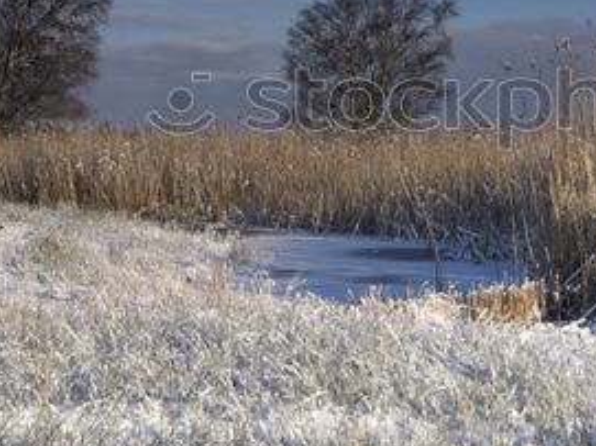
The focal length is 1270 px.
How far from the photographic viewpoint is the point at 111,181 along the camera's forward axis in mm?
18528

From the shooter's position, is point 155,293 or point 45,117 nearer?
point 155,293

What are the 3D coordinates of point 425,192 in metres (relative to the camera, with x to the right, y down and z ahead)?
(1.47, -0.35, 14.62)

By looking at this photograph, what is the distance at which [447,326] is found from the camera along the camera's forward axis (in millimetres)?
6599

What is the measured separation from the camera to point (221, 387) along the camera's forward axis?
5431 mm

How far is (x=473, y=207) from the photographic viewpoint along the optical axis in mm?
13925

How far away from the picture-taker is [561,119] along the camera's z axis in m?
9.87

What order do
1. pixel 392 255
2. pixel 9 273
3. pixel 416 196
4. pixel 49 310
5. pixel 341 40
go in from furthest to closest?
pixel 341 40 → pixel 416 196 → pixel 392 255 → pixel 9 273 → pixel 49 310

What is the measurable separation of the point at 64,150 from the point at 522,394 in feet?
51.1

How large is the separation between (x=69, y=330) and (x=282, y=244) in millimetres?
7323

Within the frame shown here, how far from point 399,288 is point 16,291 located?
2693mm

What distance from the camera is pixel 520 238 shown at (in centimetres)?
1142

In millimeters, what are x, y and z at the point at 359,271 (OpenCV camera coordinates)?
(539, 419, 11111)

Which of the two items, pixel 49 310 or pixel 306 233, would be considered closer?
pixel 49 310

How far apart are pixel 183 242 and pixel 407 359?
315 inches

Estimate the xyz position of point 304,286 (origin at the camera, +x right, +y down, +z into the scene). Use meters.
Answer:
(0.06, 0.49, 9.90)

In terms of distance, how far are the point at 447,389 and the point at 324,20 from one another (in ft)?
87.8

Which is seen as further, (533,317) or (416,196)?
(416,196)

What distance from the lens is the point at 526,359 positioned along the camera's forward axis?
567 centimetres

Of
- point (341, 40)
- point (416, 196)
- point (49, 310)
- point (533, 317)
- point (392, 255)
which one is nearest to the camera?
point (49, 310)

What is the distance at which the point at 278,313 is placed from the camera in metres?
7.06

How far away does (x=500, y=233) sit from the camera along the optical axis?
12.9 meters

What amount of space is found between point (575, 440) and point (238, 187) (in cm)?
1358
